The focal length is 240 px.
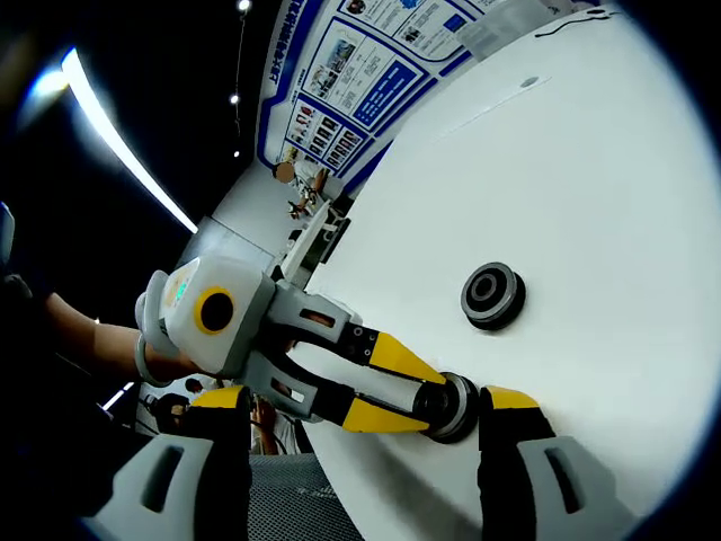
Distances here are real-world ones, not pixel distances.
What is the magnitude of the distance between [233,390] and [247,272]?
0.074 meters

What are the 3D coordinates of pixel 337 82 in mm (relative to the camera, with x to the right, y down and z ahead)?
(-288, -2031, 1850)

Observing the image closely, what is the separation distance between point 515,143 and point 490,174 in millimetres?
55

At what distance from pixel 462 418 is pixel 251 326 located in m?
0.140

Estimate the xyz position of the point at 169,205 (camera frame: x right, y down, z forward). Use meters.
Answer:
(-2.459, -0.919, 2.150)

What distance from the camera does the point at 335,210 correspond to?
2273mm

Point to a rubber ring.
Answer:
[516, 304]

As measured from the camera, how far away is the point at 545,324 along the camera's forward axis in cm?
10.4

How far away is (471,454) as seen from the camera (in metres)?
0.097

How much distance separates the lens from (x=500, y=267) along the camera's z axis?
0.133m

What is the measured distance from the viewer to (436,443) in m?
0.120

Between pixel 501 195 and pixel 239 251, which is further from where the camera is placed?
pixel 239 251

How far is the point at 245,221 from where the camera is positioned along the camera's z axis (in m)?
3.830

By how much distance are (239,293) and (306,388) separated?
0.231ft

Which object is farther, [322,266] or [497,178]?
[322,266]

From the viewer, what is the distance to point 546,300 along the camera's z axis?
11.0 centimetres

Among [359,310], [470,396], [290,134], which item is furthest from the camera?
[290,134]

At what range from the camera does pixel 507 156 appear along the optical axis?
0.206m
